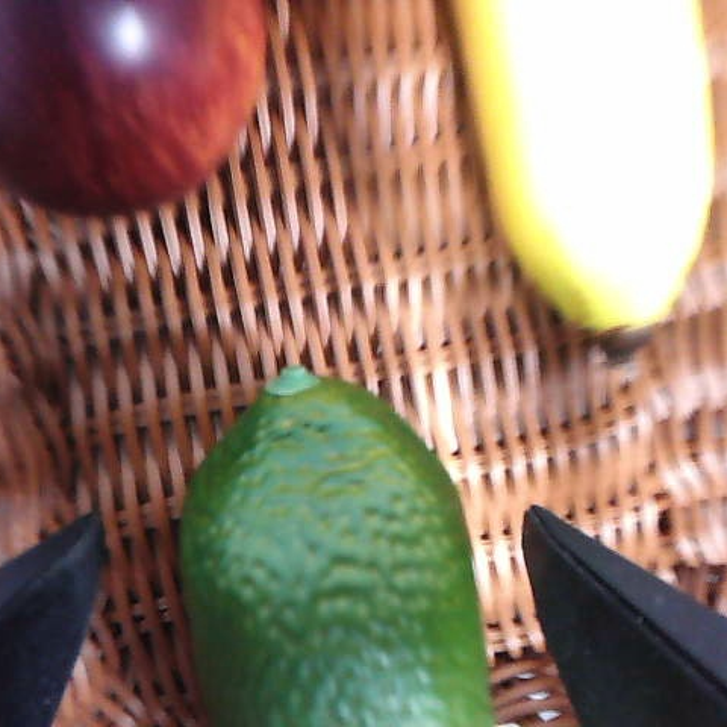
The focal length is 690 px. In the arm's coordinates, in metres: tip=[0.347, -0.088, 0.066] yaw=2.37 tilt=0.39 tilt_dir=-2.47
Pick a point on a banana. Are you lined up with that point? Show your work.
Banana: at (592, 94)
Spot straight below the gripper: (321, 529)
Error right in the image ≈ 0.048 m
Error up in the image ≈ 0.078 m
Image right, in the arm's axes = (cos(yaw), sin(yaw)) = (cos(2.37), sin(2.37)) = (-0.717, 0.697)
Image up, in the arm's axes = (-sin(yaw), cos(yaw)) = (-0.697, -0.717)
Move = error right × image right + error up × image up = 0.048 × (-0.717, 0.697) + 0.078 × (-0.697, -0.717) = (-0.089, -0.022) m
Goal = tip + move = (0.347, -0.088) + (-0.089, -0.022) = (0.258, -0.110) m
Length of the move = √((-0.089)² + (-0.022)²) = 0.092 m
Lined up (within 0.02 m)? 0.092 ≥ 0.02, so no
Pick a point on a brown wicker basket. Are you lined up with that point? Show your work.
Brown wicker basket: at (34, 367)
Spot straight below the gripper: (321, 529)
Error right in the image ≈ -0.061 m
Error up in the image ≈ 0.030 m
Image right, in the arm's axes = (cos(yaw), sin(yaw)) = (cos(2.37), sin(2.37)) = (-0.717, 0.697)
Image up, in the arm's axes = (-sin(yaw), cos(yaw)) = (-0.697, -0.717)
Move = error right × image right + error up × image up = -0.061 × (-0.717, 0.697) + 0.030 × (-0.697, -0.717) = (0.023, -0.064) m
Goal = tip + move = (0.347, -0.088) + (0.023, -0.064) = (0.370, -0.152) m
Length of the move = √(0.023² + (-0.064)²) = 0.068 m
Lined up (within 0.02 m)? 0.068 ≥ 0.02, so no
